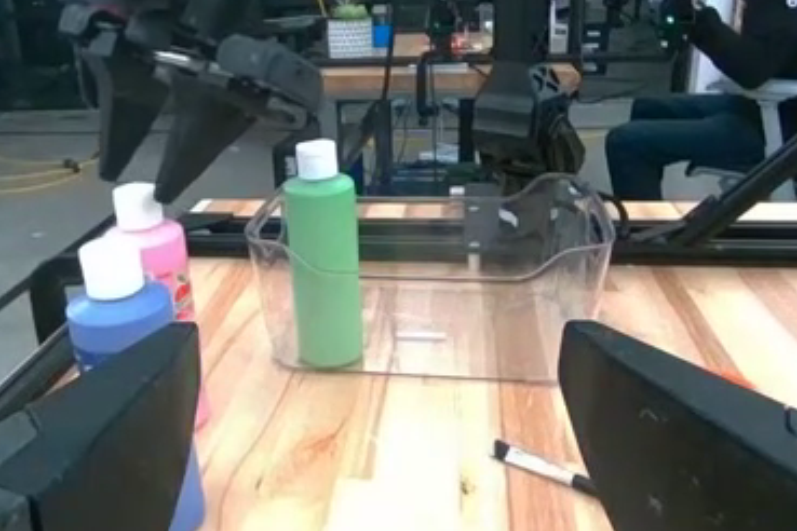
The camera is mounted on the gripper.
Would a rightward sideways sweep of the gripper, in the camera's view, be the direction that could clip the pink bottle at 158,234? No
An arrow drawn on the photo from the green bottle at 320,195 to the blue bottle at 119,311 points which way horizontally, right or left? Left
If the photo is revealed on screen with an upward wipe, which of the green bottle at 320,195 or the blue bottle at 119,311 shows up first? The blue bottle
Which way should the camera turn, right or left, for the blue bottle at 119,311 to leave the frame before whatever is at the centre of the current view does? Right
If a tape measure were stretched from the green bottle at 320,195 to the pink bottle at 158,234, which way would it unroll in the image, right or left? Left
